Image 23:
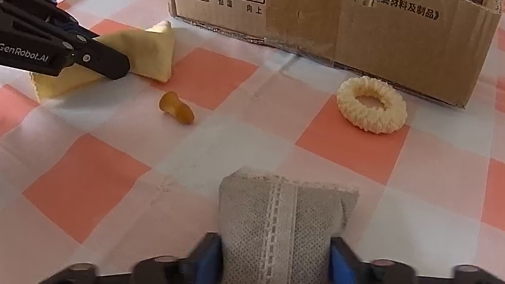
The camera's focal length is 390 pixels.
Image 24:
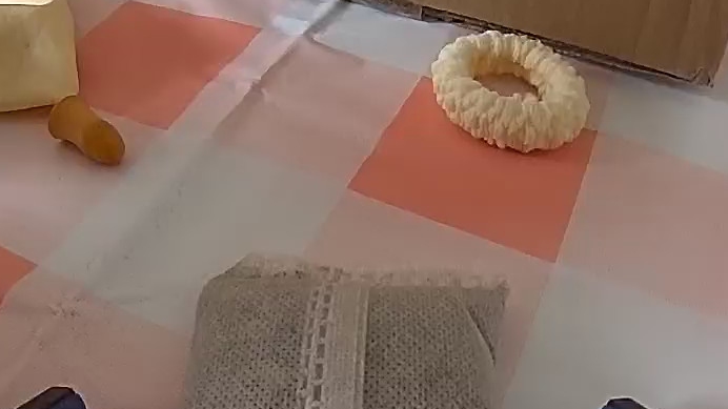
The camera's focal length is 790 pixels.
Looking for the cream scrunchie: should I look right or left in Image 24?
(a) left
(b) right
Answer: b
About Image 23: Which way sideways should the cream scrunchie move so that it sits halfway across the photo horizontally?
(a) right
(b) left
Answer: b
